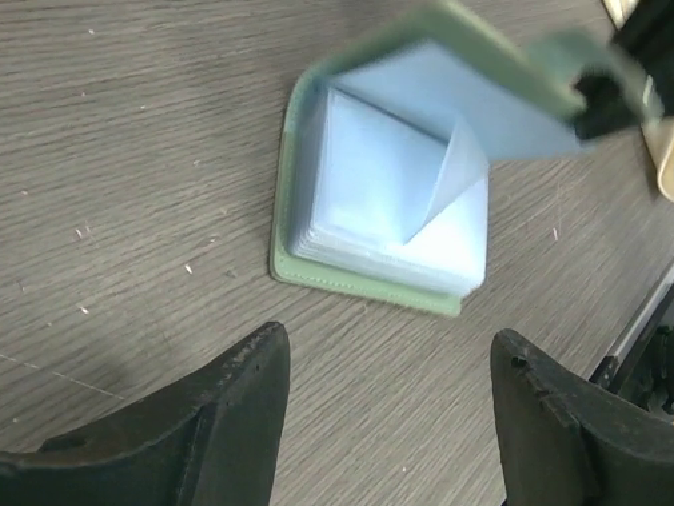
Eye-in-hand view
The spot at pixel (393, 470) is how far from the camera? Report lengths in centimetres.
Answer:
23.6
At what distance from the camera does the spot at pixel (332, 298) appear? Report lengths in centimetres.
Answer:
23.1
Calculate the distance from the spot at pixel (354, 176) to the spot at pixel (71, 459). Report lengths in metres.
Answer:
0.168
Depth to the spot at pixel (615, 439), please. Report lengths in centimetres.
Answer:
6.9
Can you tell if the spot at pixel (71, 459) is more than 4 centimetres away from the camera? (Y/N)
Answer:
Y
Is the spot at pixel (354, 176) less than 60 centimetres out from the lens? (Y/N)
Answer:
Y
